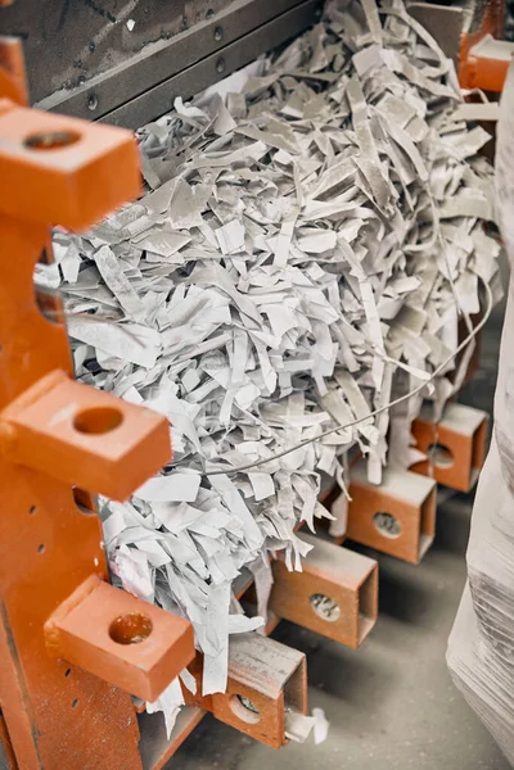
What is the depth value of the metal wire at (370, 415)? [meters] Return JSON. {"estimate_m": 2.81}
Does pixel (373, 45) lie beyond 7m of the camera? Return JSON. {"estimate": false}
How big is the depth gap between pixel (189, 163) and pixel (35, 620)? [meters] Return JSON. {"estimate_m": 0.78}
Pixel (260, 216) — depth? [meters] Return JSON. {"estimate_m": 2.95}
